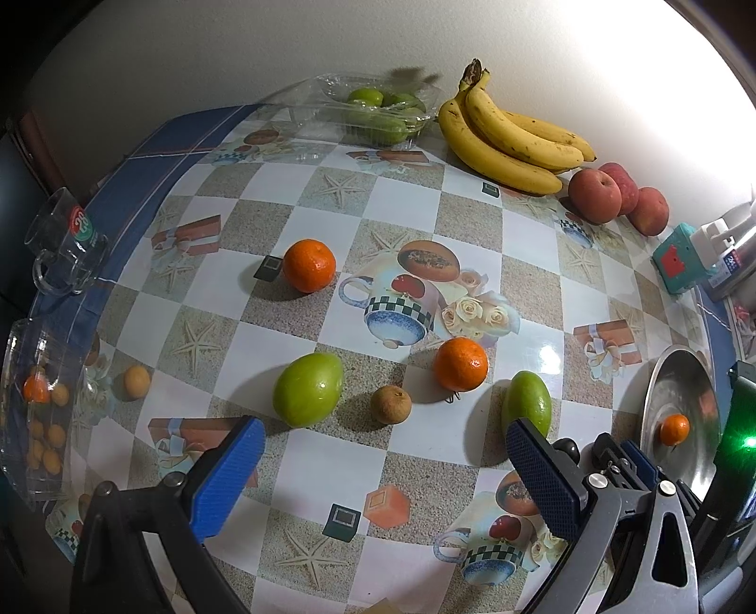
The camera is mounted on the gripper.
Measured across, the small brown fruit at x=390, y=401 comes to 25 millimetres.
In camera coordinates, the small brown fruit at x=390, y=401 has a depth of 170 millimetres.
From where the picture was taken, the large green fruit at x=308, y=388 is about 158 millimetres away.
